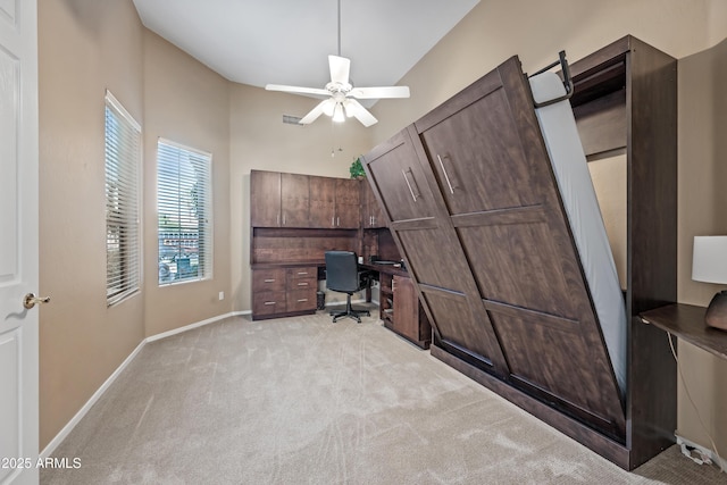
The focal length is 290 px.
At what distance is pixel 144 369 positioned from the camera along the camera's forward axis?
2.69m

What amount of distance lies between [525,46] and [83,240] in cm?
375

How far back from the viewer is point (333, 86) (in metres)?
2.74

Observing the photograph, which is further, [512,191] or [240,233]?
[240,233]

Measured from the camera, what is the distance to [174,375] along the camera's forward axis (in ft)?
8.45

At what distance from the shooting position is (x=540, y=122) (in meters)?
1.28

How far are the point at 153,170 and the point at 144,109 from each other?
670mm

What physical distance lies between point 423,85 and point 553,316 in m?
3.37

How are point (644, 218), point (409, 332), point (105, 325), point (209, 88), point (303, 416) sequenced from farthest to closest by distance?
point (209, 88), point (409, 332), point (105, 325), point (303, 416), point (644, 218)

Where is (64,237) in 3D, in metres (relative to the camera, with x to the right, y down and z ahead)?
(-1.89, -0.03, 1.86)

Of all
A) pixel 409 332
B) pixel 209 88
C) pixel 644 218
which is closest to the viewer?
pixel 644 218

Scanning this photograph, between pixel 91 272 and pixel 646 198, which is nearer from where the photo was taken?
pixel 646 198

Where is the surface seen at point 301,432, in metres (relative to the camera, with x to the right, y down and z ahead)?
(-0.38, 1.17, 1.82)

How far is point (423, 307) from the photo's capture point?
9.79 ft

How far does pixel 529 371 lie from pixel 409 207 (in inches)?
56.5

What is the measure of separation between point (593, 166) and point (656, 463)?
1.73 meters

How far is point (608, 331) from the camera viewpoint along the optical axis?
147 cm

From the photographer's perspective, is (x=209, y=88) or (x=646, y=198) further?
(x=209, y=88)

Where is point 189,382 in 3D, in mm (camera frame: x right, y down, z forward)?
(-1456, 1166, 2455)

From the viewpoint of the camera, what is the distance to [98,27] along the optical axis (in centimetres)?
228

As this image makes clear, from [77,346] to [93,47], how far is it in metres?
2.18

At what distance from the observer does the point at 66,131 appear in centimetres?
187

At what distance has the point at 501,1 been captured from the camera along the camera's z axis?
2.68 m
